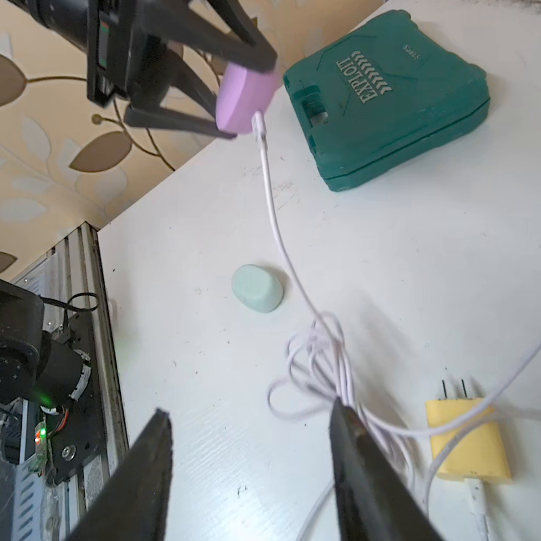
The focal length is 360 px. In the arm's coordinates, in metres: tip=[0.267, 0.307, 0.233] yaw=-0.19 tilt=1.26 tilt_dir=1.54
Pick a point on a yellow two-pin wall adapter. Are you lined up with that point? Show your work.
Yellow two-pin wall adapter: pixel (471, 442)
Going straight down, the gripper lands at: (397, 535)
Gap right in the image ≈ 0.059 m
Gap up in the image ≈ 0.041 m
Image right, in the arm's axes = (cos(yaw), sin(yaw)) = (cos(-0.19), sin(-0.19)) = (0.982, -0.189)
Image up, in the arm's axes = (-sin(yaw), cos(yaw)) = (0.189, 0.982)
Move = gap right · image right + gap up · image up = 0.059 · (0.982, -0.189) + 0.041 · (0.189, 0.982) = (0.066, 0.029) m
Goal = tip + move = (0.267, 0.307) + (0.066, 0.029) = (0.333, 0.336) m
Length of the move = √(0.066² + 0.029²) = 0.072 m
Lined up (within 0.02 m)? 0.072 ≥ 0.02, so no
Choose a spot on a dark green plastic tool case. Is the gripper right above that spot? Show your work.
Dark green plastic tool case: pixel (388, 96)
Going straight down, the gripper lands at: (397, 535)
Gap right in the image ≈ 0.095 m (measured parallel to the ground, though from here the point appears left of the landing spot)
Gap up in the image ≈ 0.362 m
Image right, in the arm's axes = (cos(yaw), sin(yaw)) = (cos(-0.19), sin(-0.19)) = (0.982, -0.189)
Image up, in the arm's axes = (-sin(yaw), cos(yaw)) = (0.189, 0.982)
Move = gap right · image right + gap up · image up = 0.095 · (0.982, -0.189) + 0.362 · (0.189, 0.982) = (0.162, 0.338) m
Goal = tip + move = (0.267, 0.307) + (0.162, 0.338) = (0.429, 0.645) m
Length of the move = √(0.162² + 0.338²) = 0.375 m
Lined up (within 0.02 m)? 0.375 ≥ 0.02, so no
